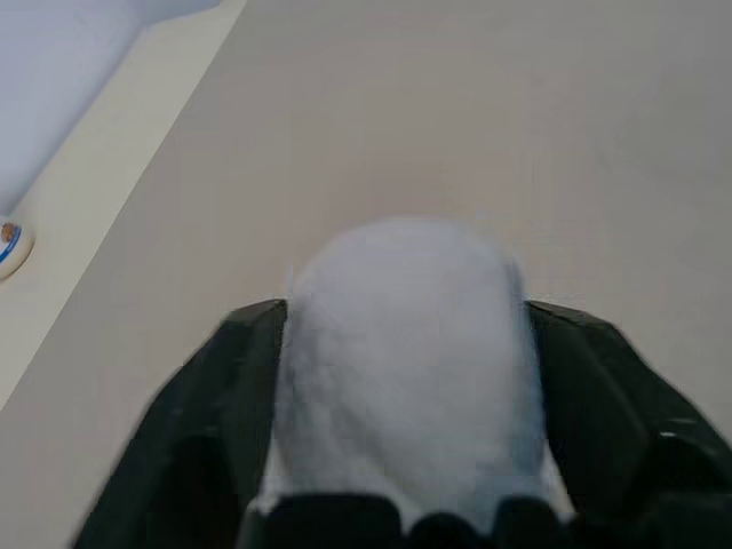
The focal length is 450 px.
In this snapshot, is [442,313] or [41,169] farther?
[41,169]

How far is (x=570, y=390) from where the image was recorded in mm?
73

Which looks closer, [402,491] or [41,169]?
[402,491]

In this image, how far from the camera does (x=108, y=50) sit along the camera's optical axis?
71.9cm

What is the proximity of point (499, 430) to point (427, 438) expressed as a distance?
12 mm

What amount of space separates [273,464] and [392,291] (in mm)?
40

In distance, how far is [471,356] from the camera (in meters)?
0.083

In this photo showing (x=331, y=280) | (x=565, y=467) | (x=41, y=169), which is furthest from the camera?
(x=41, y=169)

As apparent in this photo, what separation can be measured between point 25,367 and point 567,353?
47.2cm

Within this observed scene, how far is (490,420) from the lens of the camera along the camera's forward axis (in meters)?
0.076

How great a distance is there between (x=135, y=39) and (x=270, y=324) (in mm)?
873

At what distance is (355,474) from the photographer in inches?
3.02

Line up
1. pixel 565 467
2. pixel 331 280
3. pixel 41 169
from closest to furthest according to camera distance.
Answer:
pixel 565 467 → pixel 331 280 → pixel 41 169

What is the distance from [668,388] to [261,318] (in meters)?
0.065

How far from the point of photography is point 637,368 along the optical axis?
68mm

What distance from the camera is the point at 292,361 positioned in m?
0.089

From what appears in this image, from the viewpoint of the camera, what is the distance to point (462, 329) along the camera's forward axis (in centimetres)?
8.5

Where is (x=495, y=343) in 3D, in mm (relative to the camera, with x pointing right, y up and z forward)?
(24, -12, 83)

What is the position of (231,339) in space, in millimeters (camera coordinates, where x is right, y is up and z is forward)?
(-22, -10, 74)

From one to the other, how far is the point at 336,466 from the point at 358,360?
1.9 cm

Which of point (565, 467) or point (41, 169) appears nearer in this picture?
point (565, 467)

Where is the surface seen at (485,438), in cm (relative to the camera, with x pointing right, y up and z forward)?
(2.0, -2.7, 7.5)

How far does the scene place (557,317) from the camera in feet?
0.266
